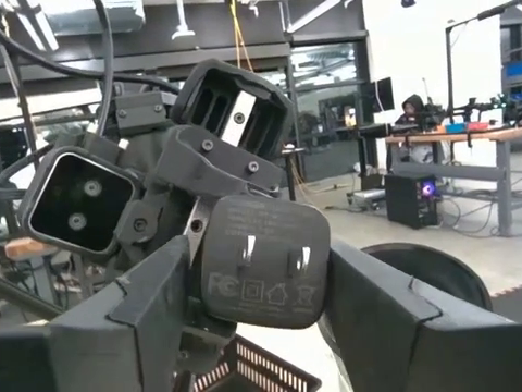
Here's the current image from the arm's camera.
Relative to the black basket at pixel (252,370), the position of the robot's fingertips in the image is higher.
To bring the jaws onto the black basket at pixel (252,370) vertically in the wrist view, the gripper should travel 30.1 centimeters down.
